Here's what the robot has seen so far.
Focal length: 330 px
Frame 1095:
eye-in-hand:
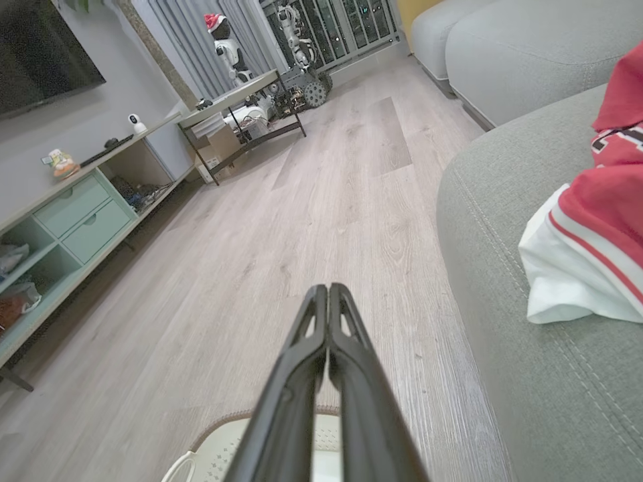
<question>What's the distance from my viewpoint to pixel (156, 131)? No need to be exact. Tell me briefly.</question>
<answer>Pixel (156, 131) has a depth from the camera of 2.2 m.</answer>
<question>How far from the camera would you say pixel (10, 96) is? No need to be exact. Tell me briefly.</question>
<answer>Pixel (10, 96) lies at roughly 1.7 m from the camera.</answer>
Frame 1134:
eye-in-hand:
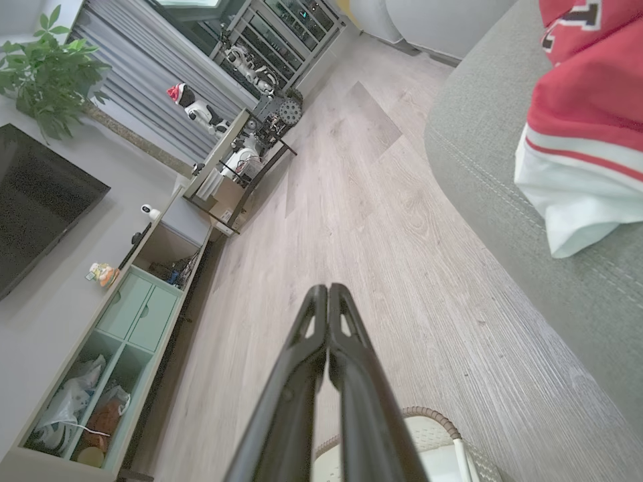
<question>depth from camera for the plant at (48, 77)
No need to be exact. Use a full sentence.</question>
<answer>The picture puts the plant at (48, 77) at a depth of 2.5 m.</answer>
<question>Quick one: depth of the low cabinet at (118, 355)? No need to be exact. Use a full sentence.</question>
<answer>As far as I can tell, the low cabinet at (118, 355) is 1.5 m from the camera.</answer>
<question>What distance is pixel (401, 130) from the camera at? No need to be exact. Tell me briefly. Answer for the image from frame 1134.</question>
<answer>Along the camera's viewing axis, pixel (401, 130) is 1.3 m out.</answer>
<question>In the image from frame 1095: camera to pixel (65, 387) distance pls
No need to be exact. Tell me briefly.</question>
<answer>Pixel (65, 387) sits 1.1 m from the camera.</answer>
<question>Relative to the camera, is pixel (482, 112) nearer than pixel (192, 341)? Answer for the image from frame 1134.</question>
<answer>Yes.</answer>
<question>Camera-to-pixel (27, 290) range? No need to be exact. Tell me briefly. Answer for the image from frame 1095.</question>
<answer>Along the camera's viewing axis, pixel (27, 290) is 1.4 m out.</answer>
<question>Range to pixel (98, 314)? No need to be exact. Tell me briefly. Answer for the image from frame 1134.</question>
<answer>Pixel (98, 314) sits 1.5 m from the camera.</answer>
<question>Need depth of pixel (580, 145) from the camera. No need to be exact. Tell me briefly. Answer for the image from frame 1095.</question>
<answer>Measured from the camera, pixel (580, 145) is 0.3 m away.</answer>
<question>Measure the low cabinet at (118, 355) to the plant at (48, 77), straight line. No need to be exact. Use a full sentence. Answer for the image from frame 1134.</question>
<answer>The straight-line distance between the low cabinet at (118, 355) and the plant at (48, 77) is 2.4 m.</answer>
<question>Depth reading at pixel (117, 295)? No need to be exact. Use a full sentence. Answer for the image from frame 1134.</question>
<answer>The distance between the camera and pixel (117, 295) comes out to 1.7 m.</answer>
